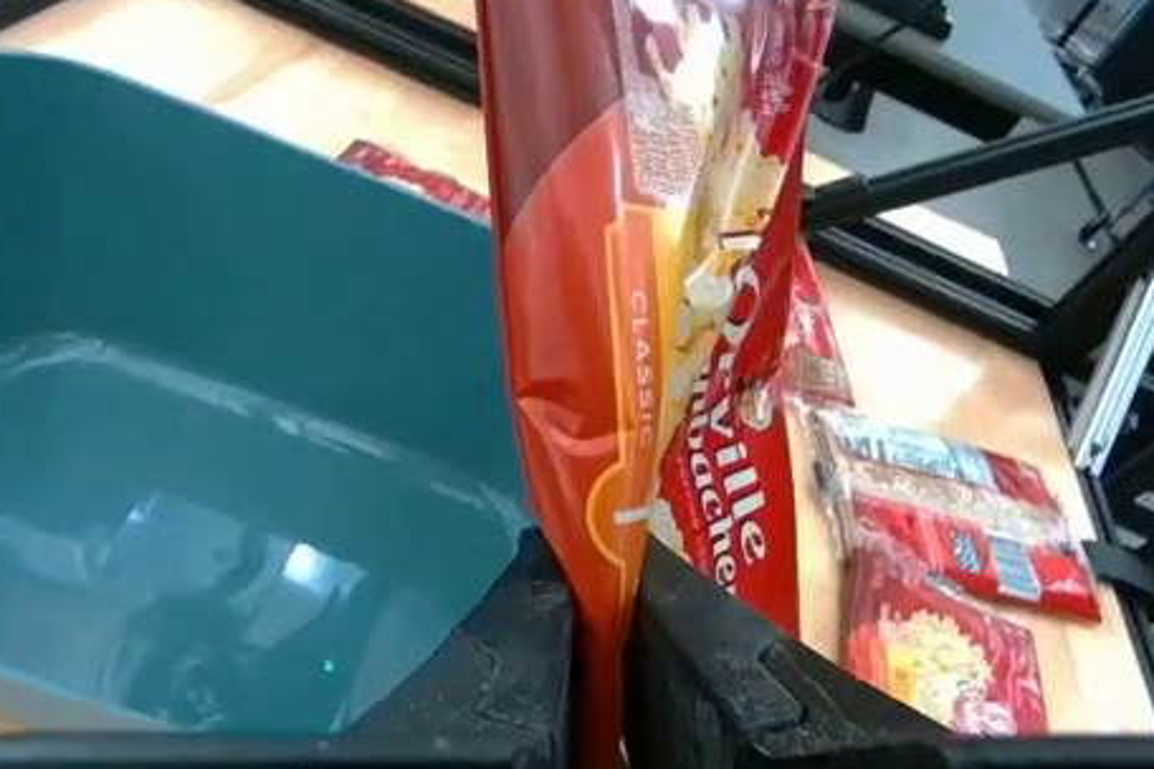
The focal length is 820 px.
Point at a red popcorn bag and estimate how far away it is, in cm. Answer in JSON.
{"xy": [942, 653], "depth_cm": 37.4}
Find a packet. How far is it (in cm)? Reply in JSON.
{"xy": [924, 492], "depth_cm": 44.6}
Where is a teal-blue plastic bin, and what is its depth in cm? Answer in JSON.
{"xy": [115, 479], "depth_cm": 31.1}
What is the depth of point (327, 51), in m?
0.569
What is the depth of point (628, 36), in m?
0.080
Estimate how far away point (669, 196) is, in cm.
8.4
